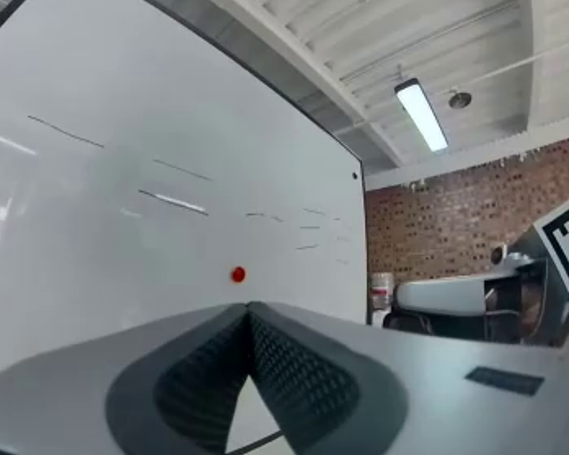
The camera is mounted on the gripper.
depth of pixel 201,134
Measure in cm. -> 48.0 centimeters
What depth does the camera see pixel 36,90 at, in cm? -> 22.9 centimeters
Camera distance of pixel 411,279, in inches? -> 133.7 inches
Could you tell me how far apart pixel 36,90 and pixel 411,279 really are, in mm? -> 3962 millimeters
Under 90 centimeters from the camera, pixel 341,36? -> no
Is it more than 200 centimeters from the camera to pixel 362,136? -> yes
